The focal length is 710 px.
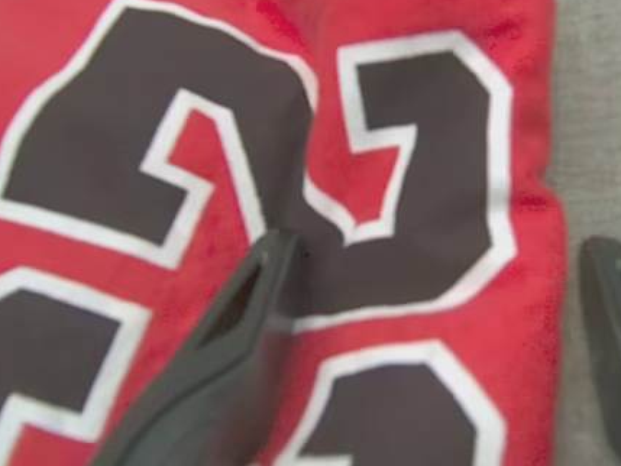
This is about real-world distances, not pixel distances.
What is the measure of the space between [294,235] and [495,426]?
1.59 inches

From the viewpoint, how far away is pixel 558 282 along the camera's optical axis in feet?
0.274

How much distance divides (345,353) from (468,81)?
0.039 metres

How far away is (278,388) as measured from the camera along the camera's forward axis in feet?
0.295

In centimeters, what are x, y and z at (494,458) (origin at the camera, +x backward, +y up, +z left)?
(-7.3, -2.4, -1.9)

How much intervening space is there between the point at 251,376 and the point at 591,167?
0.188 feet

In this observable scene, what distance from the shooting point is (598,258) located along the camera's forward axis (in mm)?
88

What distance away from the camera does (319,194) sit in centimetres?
10.3

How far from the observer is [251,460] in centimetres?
8.5

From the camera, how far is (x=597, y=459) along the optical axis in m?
0.081

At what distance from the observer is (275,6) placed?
0.403ft

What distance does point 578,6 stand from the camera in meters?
0.118

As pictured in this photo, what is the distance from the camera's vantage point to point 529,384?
7.7cm

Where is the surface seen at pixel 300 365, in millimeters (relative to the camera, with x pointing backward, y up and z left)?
(-92, -17, 1)

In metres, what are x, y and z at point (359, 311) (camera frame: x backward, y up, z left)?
(-0.091, -0.010, -0.006)

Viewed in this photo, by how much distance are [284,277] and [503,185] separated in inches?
1.21
